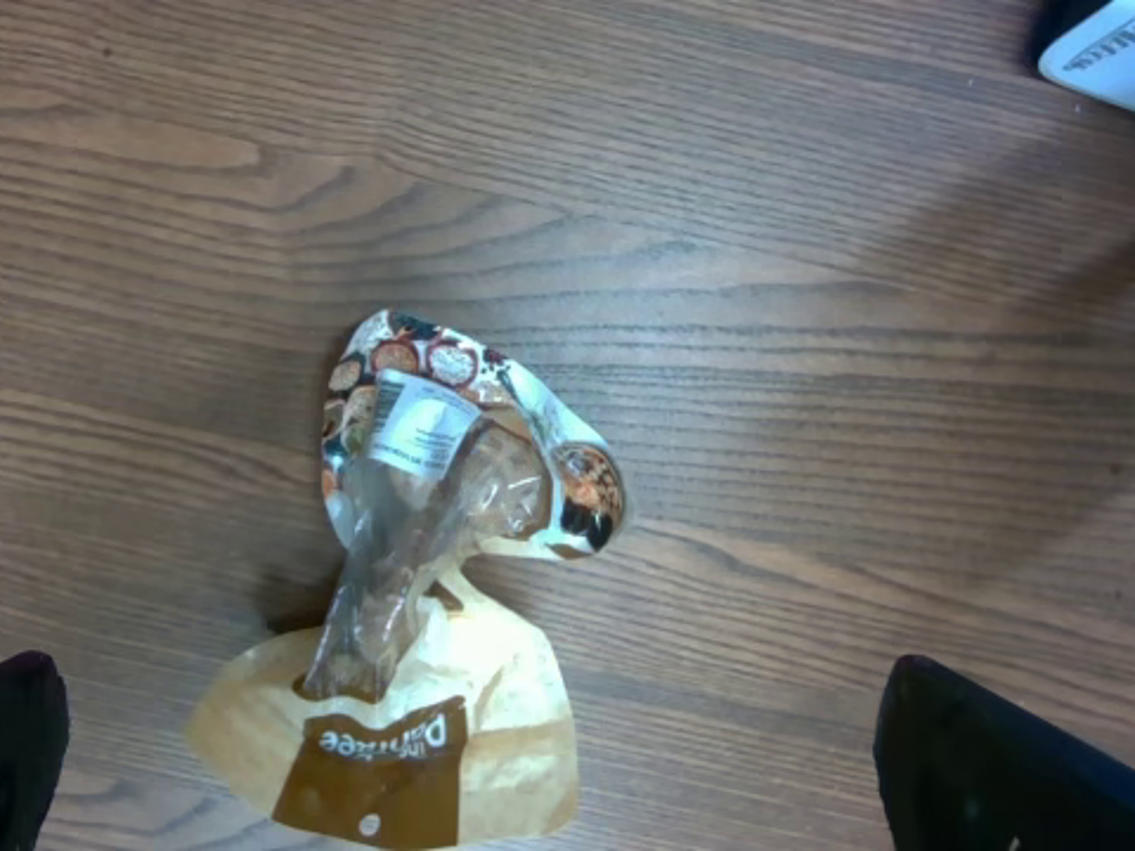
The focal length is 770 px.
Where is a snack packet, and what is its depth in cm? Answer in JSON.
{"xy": [379, 724], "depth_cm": 28.8}
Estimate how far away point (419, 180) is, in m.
0.32
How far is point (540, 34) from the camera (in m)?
0.32
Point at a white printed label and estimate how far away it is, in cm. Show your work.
Location: (422, 421)
Edge pixels: (403, 470), (433, 380)
Apparent span = √((433 - 403)² + (470 - 380)²) = 95 px
Actual span ≈ 3.7 cm
Distance = focal length · actual span / apparent span = 770 · 3.7 / 95 = 30.0 cm
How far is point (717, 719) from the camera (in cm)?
34.3
